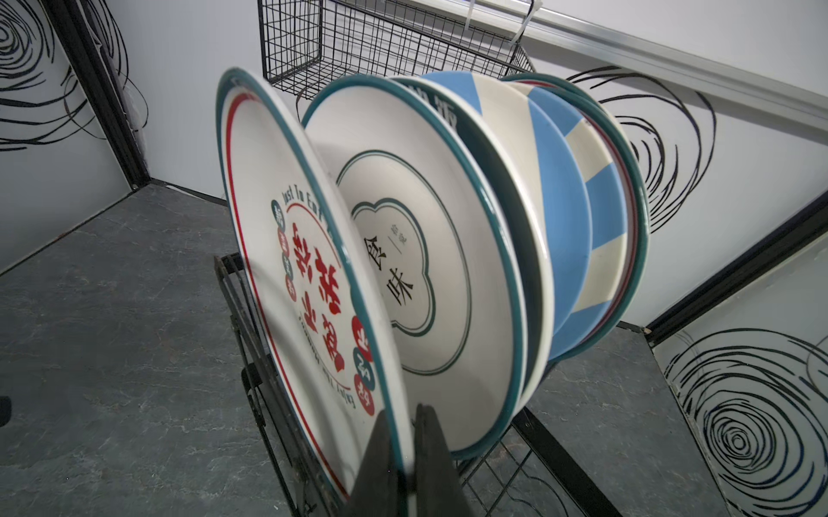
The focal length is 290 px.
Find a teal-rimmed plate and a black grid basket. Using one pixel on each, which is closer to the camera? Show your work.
Teal-rimmed plate: pixel (421, 201), depth ≈ 12.6 cm
Black grid basket: pixel (326, 40), depth ≈ 41.0 cm
Comparison: 12.6 < 41.0
Closer: teal-rimmed plate
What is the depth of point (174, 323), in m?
0.430
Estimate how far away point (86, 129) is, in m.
0.536
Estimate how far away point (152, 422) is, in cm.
34.7
